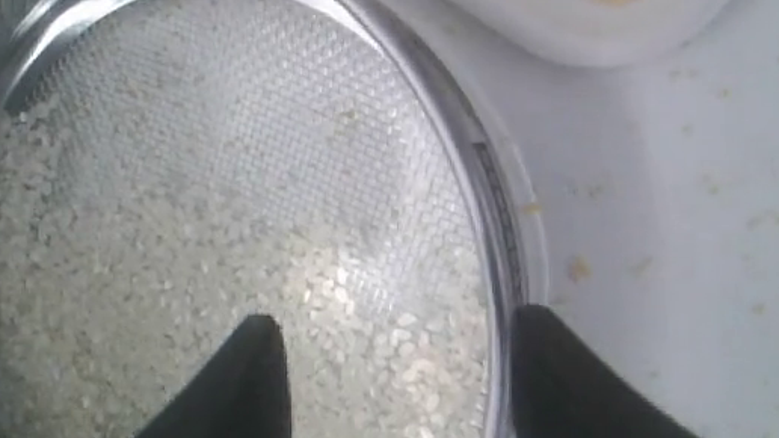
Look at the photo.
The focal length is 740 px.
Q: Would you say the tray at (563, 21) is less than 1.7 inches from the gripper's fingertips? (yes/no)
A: no
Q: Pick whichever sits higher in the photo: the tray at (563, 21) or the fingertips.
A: the tray at (563, 21)
